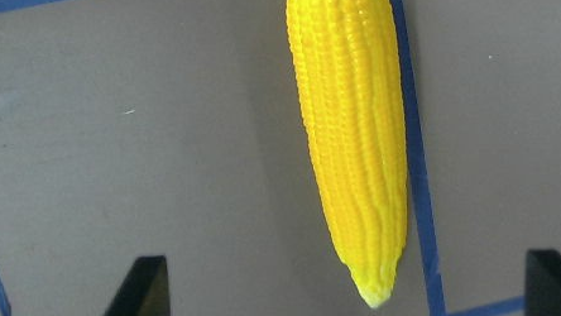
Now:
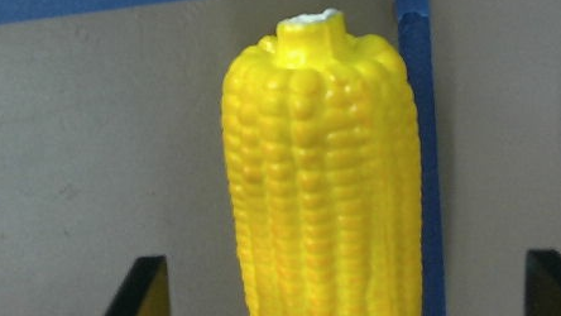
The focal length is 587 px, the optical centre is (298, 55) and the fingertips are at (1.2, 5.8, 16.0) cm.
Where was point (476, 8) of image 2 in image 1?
out of view
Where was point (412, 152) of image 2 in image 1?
[390, 28]
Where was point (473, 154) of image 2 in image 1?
[429, 43]
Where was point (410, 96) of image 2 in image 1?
out of view
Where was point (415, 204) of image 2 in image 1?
[394, 58]
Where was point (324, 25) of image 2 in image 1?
out of view
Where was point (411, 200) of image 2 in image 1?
[392, 55]
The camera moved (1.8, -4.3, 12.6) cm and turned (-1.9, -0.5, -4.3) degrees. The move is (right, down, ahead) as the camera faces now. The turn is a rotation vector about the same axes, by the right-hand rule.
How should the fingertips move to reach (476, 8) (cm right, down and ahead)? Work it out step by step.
In image 1: out of view, so can't triangulate
Depth by eye: about 17.3 cm
Right of the camera = (x - centre x) * depth / focal length = (476 - 298) * 17.3 / 587 = 5.2 cm
Down from the camera = (y - centre y) * depth / focal length = (8 - 55) * 17.3 / 587 = -1.4 cm
From the fingertips = (right, down, depth) - fingertips = (5.2, -1.4, 17.3) - (1.2, 5.8, 16.0) = (4.0, -7.2, 1.3) cm
If I closed now, would that point be between the fingertips? no
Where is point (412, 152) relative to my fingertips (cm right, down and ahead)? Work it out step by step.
In image 1: (390, 28)
Lens distortion: small
Without the rotation = (390, 28) rotated by (1.9, 0.5, 4.3) degrees = (398, 16)
Disparity in y = 16 - 152 = -136 px
Pixels from centre = 16 - 55 = -39 px
Depth = (focal length * move down - pixels from centre * move ahead) / disparity = (587 * (-4.3) - (-39) * 12.6) / (-136) = (-2524.1 - (-491.4)) / (-136) = -2032.7 / (-136) = 14.9 cm
Right of the camera = (x - centre x) * depth / focal length = (412 - 298) * 14.9 / 587 = 2.9 cm
Down from the camera = (y - centre y) * depth / focal length = (152 - 55) * 14.9 / 587 = 2.5 cm
From the fingertips = (right, down, depth) - fingertips = (2.9, 2.5, 14.9) - (1.2, 5.8, 16.0) = (1.7, -3.3, -1.1) cm
If I closed now, would that point be between the fingertips? no
